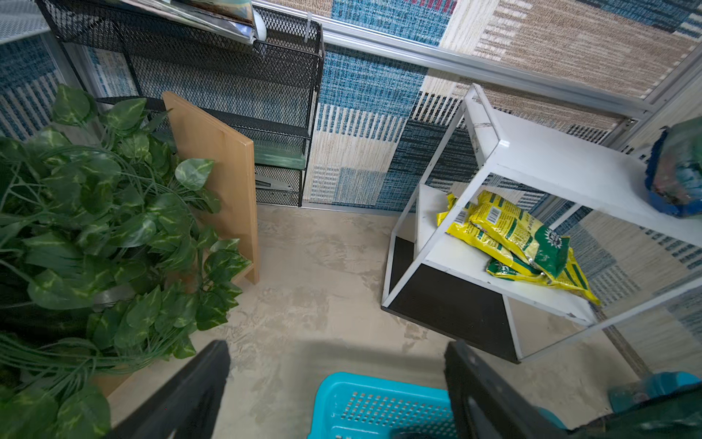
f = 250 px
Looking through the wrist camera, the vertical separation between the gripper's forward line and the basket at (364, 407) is 11.6 in down.
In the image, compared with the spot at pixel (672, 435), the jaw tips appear higher.
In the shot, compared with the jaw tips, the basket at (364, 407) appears lower.
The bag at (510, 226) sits 16.0 in from the gripper's fingertips.
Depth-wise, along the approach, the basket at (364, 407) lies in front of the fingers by 5.1 in.
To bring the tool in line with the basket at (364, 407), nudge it right.
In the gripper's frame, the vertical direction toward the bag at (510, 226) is down.
